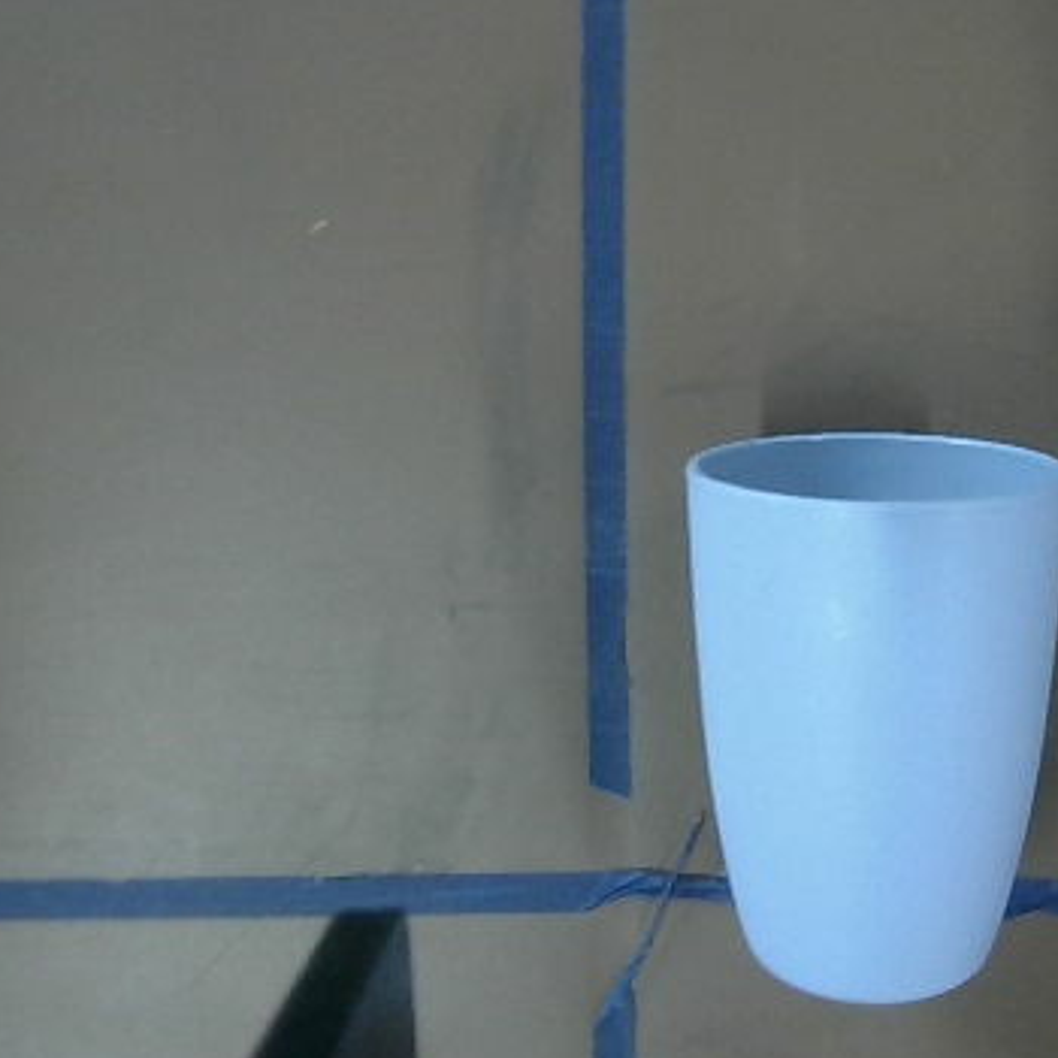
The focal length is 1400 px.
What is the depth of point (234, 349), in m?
0.325
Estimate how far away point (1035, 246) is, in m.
0.325
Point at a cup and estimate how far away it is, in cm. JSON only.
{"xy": [878, 572], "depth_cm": 25.8}
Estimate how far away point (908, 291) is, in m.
0.326
